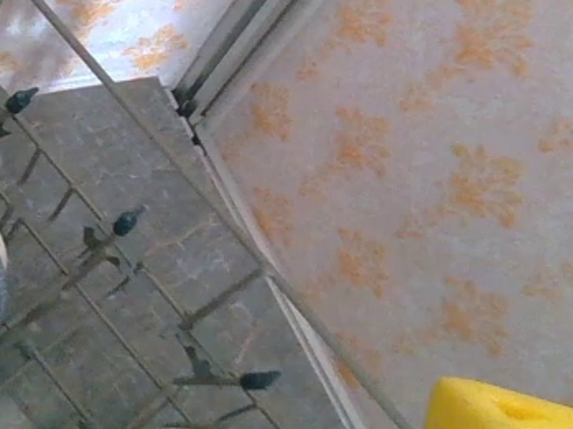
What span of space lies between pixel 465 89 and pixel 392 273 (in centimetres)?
15.0

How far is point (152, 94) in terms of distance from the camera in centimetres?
51.6

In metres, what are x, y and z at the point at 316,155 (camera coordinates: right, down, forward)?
(0.023, -0.047, 0.513)

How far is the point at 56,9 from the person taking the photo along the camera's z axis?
1.268 ft

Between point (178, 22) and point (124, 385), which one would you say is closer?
point (124, 385)

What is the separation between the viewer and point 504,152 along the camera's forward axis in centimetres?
40.8

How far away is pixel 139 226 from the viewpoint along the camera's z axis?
45.4 cm

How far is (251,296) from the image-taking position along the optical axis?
0.482 meters

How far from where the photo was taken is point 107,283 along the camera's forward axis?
0.421 m

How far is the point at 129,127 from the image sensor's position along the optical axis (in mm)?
488

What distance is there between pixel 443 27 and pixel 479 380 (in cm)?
23.9

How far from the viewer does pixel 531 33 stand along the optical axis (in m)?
0.376

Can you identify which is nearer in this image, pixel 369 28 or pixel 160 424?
pixel 160 424

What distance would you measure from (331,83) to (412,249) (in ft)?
0.440

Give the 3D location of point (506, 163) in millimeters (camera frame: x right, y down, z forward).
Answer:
(132, -32, 410)

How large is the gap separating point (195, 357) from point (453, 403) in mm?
271

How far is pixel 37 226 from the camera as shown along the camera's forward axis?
0.410 m

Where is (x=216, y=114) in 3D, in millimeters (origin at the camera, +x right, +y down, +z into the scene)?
(-64, -90, 572)

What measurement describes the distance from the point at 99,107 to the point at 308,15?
17.4 centimetres

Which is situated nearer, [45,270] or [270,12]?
[45,270]

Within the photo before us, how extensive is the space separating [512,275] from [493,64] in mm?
132

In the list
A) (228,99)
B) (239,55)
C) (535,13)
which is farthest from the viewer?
(228,99)

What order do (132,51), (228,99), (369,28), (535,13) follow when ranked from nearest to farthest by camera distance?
(535,13) → (369,28) → (132,51) → (228,99)
